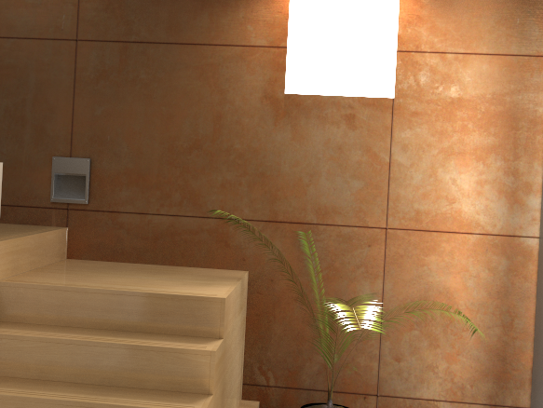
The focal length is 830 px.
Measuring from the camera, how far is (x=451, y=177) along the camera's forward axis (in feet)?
14.9

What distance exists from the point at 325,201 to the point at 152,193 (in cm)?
98

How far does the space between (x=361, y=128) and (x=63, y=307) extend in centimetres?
189

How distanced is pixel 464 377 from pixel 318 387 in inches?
31.1

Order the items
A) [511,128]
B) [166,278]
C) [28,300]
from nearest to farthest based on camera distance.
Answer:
[28,300], [166,278], [511,128]

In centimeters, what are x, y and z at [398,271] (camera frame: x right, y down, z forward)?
(69, 37, 457)

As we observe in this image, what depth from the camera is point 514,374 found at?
14.9 feet

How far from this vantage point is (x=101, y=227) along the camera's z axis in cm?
468

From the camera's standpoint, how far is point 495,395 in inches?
180

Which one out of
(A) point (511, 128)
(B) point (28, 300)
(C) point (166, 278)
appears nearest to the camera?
(B) point (28, 300)

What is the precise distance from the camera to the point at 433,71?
4.52m

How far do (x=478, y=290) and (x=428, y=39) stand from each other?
1384 millimetres

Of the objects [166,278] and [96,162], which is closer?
[166,278]

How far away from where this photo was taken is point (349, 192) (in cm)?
458

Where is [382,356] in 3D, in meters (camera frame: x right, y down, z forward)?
(0.60, 0.83, 4.60)

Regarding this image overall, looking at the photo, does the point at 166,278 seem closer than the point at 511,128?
Yes

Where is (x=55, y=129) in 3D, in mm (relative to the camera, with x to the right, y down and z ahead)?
(-1243, -425, 4682)

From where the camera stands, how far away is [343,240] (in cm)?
459

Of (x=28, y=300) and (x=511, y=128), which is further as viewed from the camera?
(x=511, y=128)

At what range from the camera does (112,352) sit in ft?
11.2

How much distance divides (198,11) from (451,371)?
2419 millimetres

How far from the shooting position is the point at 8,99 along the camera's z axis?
4696 mm

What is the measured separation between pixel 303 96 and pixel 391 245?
0.95m
